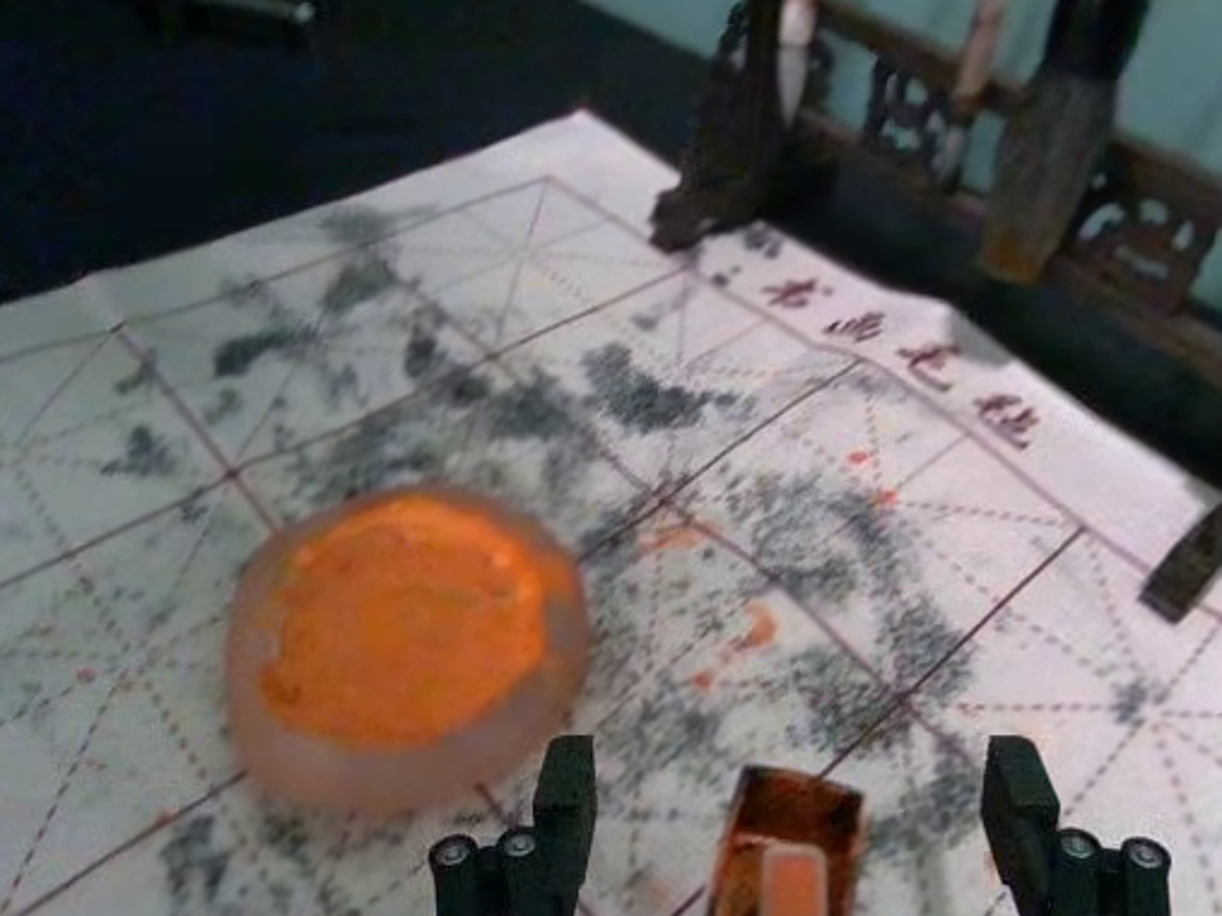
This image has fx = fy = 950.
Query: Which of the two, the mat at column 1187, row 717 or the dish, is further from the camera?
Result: the mat
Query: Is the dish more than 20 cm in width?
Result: nope
